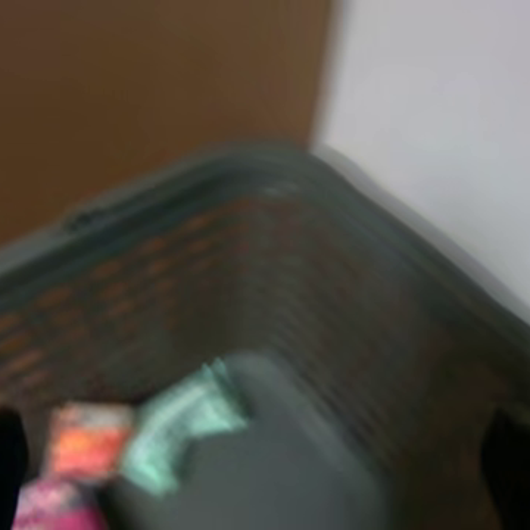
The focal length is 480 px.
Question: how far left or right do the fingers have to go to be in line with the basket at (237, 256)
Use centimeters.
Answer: 1.1 cm to the left.

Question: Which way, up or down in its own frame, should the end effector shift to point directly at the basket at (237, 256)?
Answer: Down.

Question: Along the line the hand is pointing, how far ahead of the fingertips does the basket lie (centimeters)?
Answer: Around 27.3 cm.

